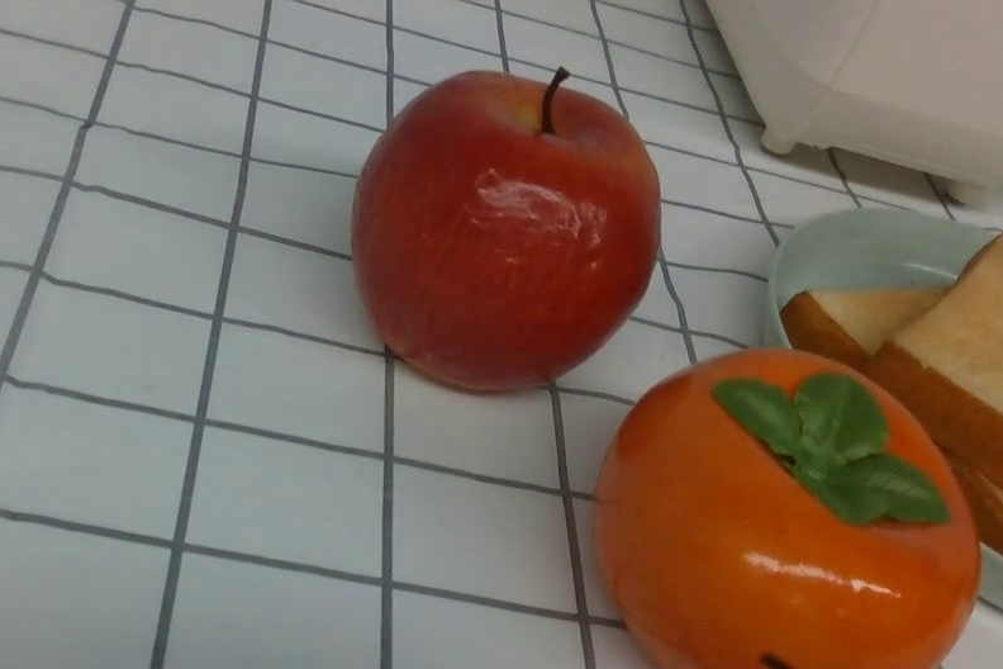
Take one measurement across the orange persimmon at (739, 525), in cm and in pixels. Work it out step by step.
True size ≈ 7.8 cm
Opposite edges: (598, 534), (970, 512)
Size in pixels = √((970 - 598)² + (534 - 512)²) = 373 px
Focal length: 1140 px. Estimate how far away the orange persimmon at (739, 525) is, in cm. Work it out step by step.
Depth = focal length · true size / size in pixels = 1140 · 7.8 / 373 = 23.8 cm
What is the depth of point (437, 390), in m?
0.303
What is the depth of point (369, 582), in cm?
25.3
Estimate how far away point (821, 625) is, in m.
0.217
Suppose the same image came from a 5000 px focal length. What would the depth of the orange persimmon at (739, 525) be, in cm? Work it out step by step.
Depth = focal length · true size / size in pixels = 5000 · 7.8 / 373 = 104.6 cm
